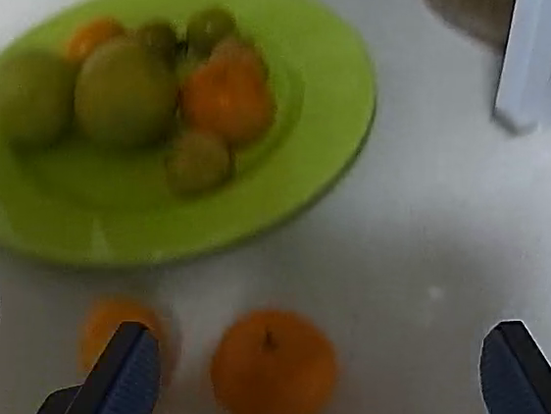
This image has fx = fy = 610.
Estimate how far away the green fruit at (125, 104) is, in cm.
27.7
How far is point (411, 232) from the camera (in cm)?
25.3
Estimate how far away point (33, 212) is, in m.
0.242
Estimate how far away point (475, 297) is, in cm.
23.0
